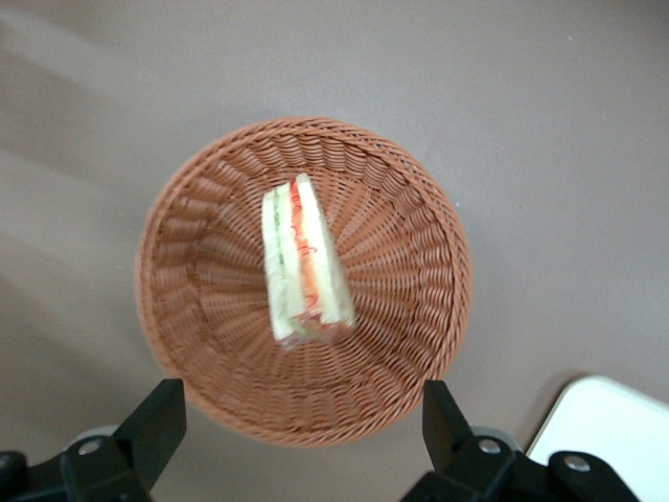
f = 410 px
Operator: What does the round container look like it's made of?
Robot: It seems to be made of woven wicker or a similar material.
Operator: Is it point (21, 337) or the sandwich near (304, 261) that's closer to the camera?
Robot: the sandwich near (304, 261)
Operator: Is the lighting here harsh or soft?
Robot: Fairly soft, with gentle shadows
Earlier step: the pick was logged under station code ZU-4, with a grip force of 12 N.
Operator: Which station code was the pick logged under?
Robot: ZU-4
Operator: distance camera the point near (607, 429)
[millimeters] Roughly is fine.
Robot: 425 millimetres
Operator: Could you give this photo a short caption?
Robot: A wrapped sandwich sits in a round woven basket on a grey surface, seen from above a gripper.
